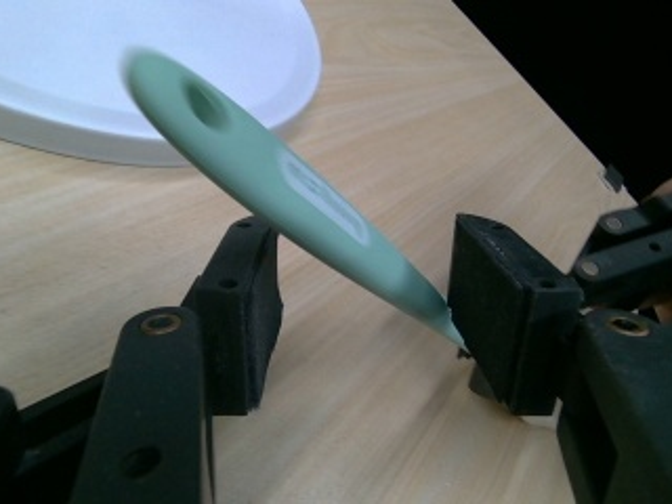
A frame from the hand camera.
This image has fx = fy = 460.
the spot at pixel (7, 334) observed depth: 0.102 m.
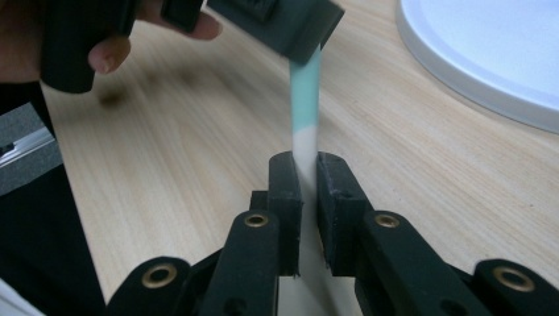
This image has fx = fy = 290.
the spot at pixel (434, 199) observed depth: 0.125 m.
